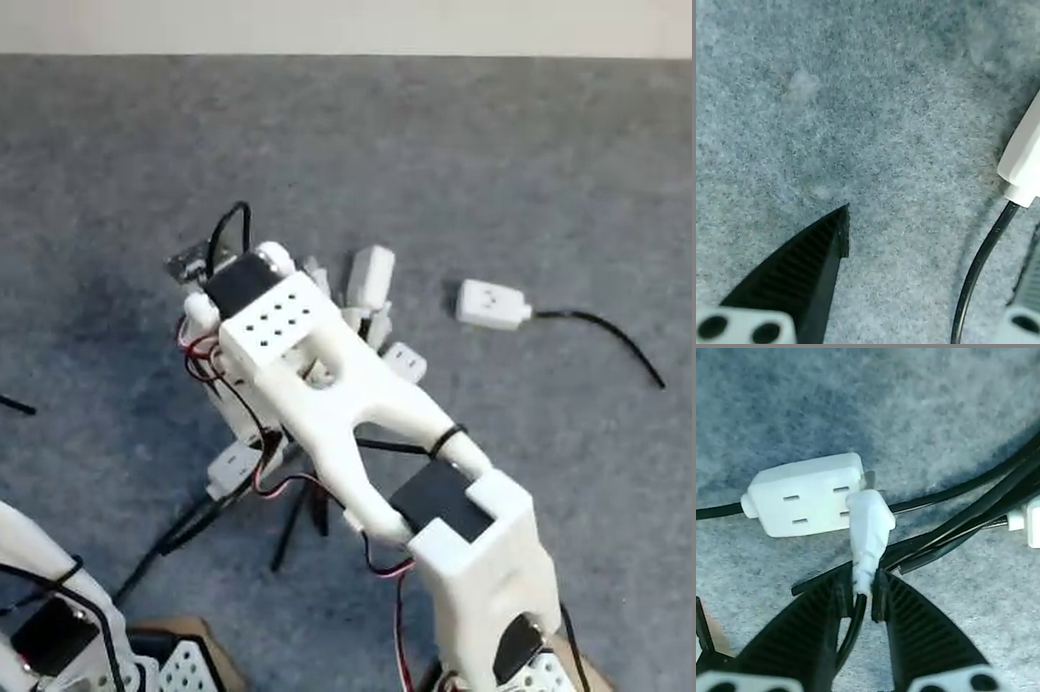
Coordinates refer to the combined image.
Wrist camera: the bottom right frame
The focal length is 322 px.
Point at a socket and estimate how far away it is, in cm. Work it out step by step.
Position in the image: (806, 495)
Endpoints: (742, 508), (863, 487)
Span in the image = sqrt((863 - 742)**2 + (508 - 487)**2) = 123 px
Real span ~ 5.8 cm
Depth = focal length * real span / span in the image = 322 * 5.8 / 123 = 15.2 cm
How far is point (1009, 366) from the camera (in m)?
0.132
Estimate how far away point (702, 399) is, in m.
0.137
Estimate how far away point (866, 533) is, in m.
0.129
